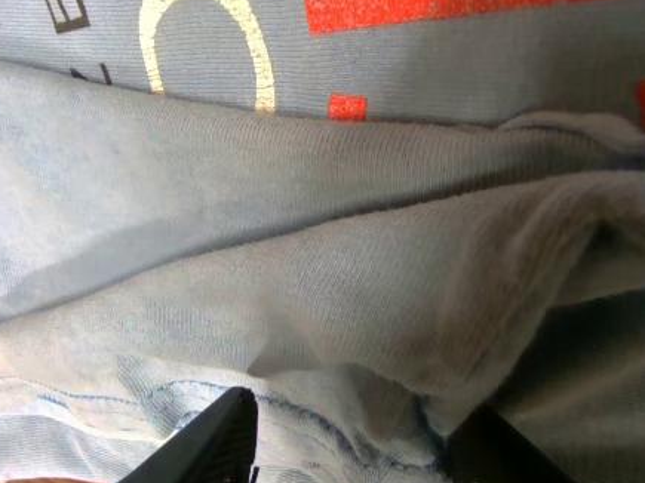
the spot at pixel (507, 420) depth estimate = 0.08 m.
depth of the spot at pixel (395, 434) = 0.09 m.
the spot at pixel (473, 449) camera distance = 0.08 m.
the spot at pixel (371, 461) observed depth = 0.10 m.
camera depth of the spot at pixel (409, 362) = 0.08 m.
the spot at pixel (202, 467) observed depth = 0.07 m.
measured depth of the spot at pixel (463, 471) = 0.08 m.
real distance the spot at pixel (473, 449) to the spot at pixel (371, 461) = 0.03 m.
